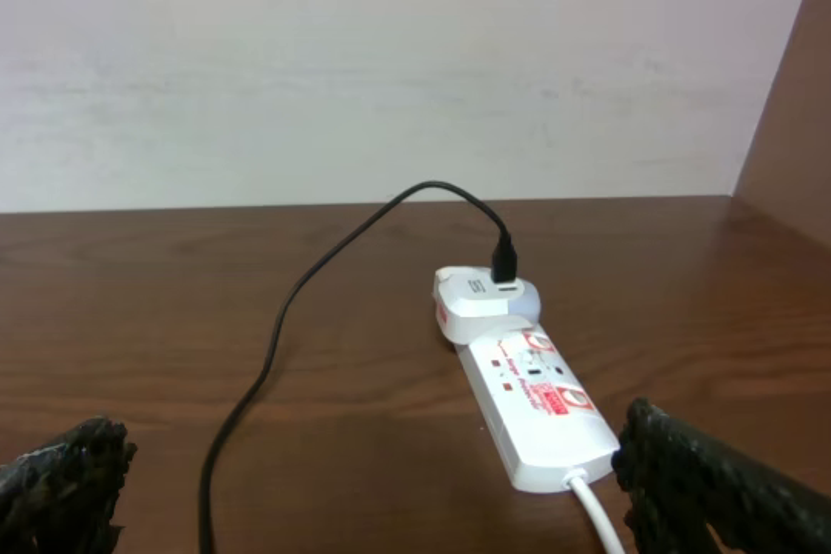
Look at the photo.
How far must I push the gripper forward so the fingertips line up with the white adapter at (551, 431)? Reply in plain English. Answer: The white adapter at (551, 431): 14.8 centimetres.
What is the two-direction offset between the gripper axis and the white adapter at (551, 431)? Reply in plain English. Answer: It's 10.9 centimetres right and 12.7 centimetres down.
